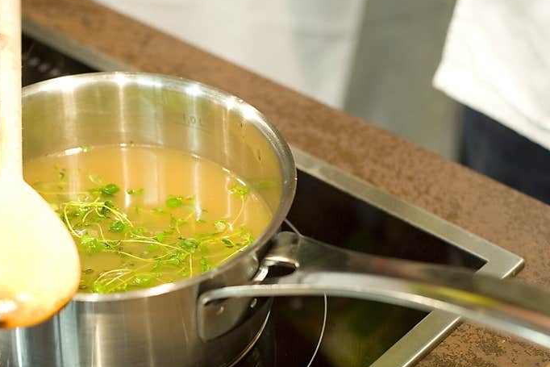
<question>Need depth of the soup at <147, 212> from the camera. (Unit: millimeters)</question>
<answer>about 726 mm</answer>
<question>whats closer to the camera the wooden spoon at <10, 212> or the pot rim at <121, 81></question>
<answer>the wooden spoon</answer>
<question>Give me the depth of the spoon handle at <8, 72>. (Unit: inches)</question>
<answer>about 27.1 in</answer>
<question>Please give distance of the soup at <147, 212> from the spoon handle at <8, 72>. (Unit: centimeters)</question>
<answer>about 10.3 cm</answer>
